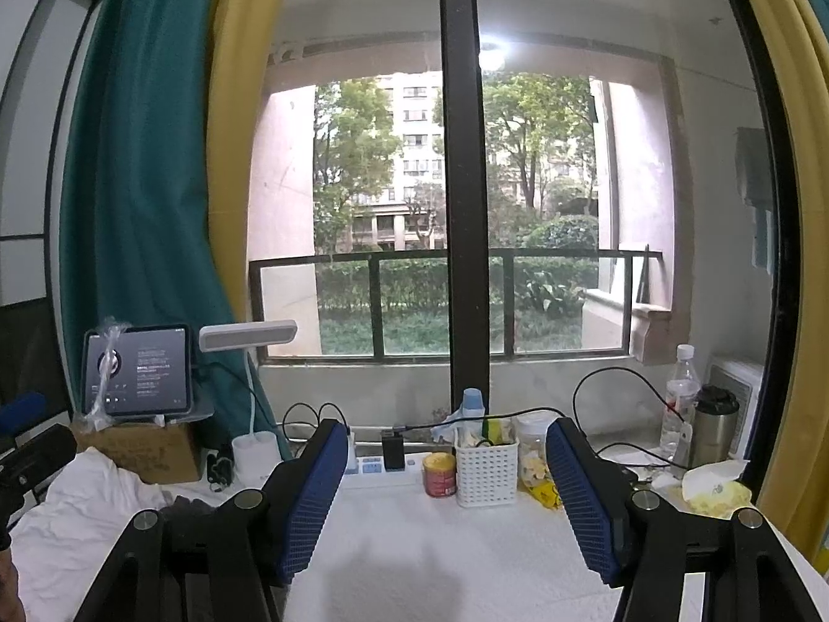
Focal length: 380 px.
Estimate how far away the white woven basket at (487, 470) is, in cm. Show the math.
True span ≈ 9.3 cm
Edge pixels: (456, 475), (517, 475)
Span in pixels = 517 - 456 = 61 px
Distance = focal length × true span / span in pixels = 380 × 9.3 / 61 = 57.9 cm
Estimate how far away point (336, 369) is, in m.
0.746
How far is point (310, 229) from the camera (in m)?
0.697
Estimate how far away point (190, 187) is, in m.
0.489
